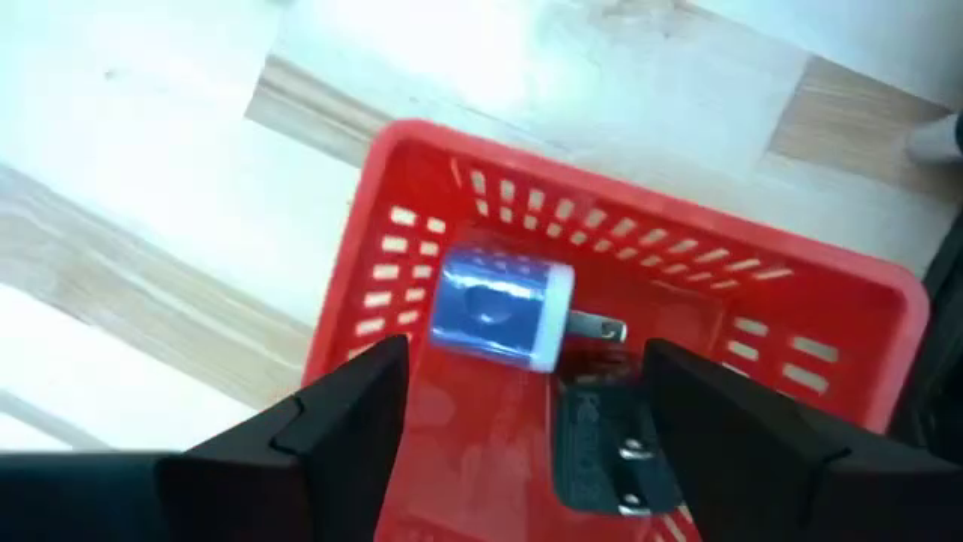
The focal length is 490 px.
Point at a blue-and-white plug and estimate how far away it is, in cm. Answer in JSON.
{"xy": [504, 316], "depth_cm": 11.6}
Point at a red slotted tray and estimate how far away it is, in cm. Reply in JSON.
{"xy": [843, 309], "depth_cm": 10.2}
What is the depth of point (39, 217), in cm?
17.1
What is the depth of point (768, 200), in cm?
14.6
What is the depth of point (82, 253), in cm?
17.0
